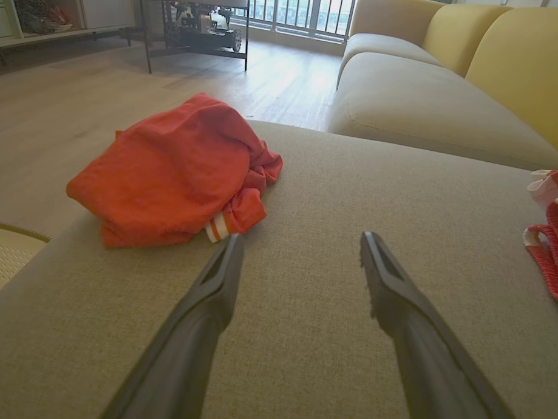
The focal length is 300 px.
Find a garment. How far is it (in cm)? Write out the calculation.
Position in the image: (174, 183)
Opposite edges: (104, 241), (252, 130)
Apparent span = √((252 − 104)² + (241 − 130)²) = 185 px
Real span ≈ 15.5 cm
Depth = focal length × real span / apparent span = 300 × 15.5 / 185 = 25.1 cm
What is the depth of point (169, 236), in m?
0.23
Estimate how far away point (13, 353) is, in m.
0.17
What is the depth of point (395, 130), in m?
0.67
